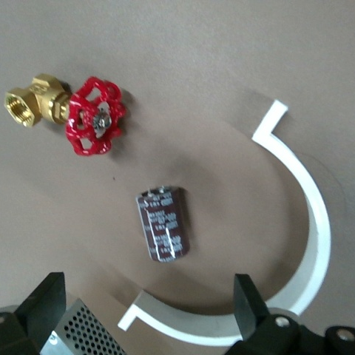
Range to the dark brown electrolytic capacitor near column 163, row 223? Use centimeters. 19.0 centimeters
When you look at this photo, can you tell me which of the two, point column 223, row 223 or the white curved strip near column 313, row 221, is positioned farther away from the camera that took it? point column 223, row 223
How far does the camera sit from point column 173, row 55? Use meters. 0.192 meters
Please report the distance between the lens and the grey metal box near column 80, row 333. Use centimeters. 23.4 centimeters
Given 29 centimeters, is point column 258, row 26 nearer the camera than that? yes
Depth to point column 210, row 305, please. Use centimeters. 22.5 centimeters
